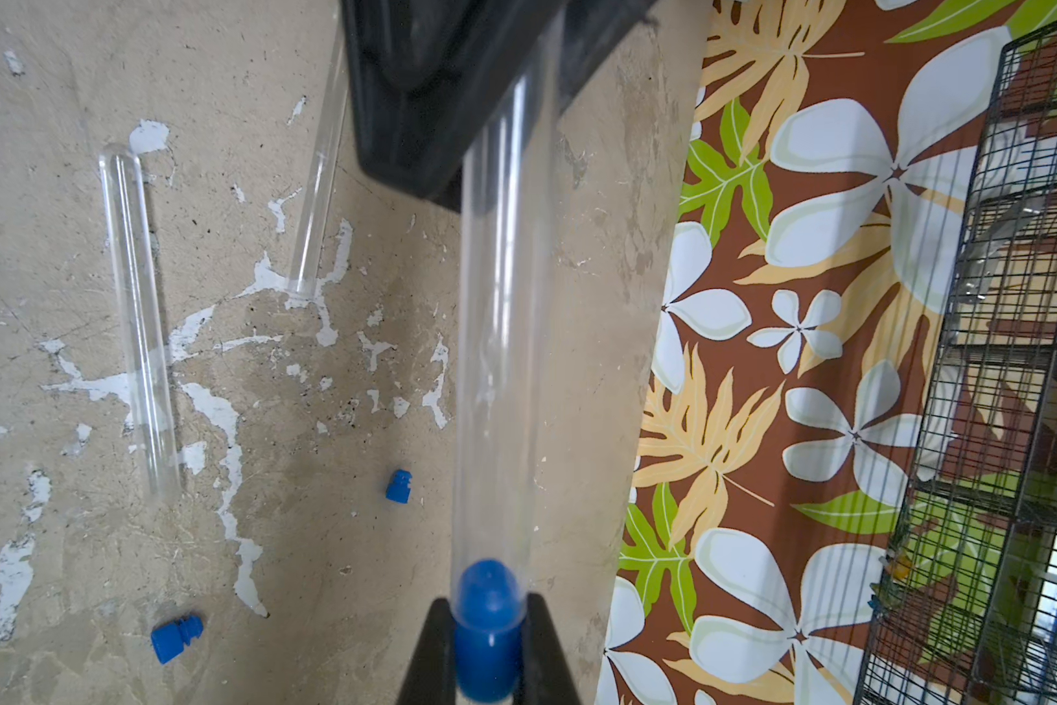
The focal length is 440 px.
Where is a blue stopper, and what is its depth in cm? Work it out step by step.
Position in the image: (485, 653)
Opposite edges: (487, 704), (489, 559)
Apparent size = sqrt((489 - 487)^2 + (704 - 559)^2) = 145 px
Physical size: about 2.5 cm
Depth = focal length * physical size / apparent size = 440 * 2.5 / 145 = 7.6 cm
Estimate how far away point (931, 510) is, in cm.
44.0
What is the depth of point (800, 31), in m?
0.542
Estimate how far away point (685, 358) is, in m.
0.618
